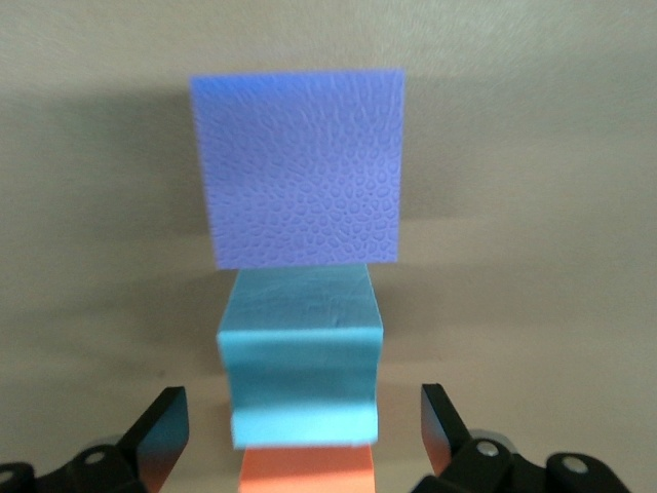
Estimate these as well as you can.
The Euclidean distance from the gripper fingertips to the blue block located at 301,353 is 4.1 centimeters.
